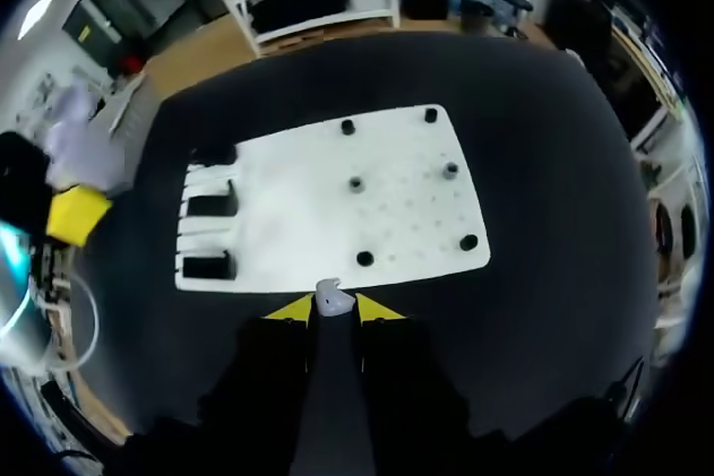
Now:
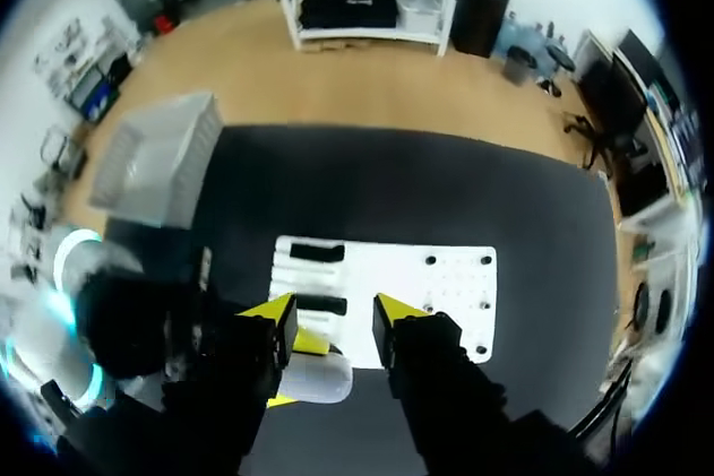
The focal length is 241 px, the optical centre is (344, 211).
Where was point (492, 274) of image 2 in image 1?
[447, 131]
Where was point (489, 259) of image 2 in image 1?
[434, 113]
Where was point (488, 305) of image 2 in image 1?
[455, 168]
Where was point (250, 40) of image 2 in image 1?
[213, 57]
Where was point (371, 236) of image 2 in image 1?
[279, 128]
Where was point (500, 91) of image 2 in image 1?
hidden
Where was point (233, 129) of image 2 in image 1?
[169, 100]
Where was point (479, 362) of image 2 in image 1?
[472, 267]
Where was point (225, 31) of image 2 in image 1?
[189, 56]
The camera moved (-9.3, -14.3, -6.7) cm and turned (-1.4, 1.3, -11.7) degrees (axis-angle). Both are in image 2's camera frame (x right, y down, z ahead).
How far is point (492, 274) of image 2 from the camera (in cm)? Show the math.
Same point in image 1: (447, 131)
Lens distortion: too large to triangulate
Estimated depth ≈ 26.9 cm
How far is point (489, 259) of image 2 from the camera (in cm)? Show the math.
Same point in image 1: (434, 113)
Lens distortion: too large to triangulate
Estimated depth ≈ 26.9 cm
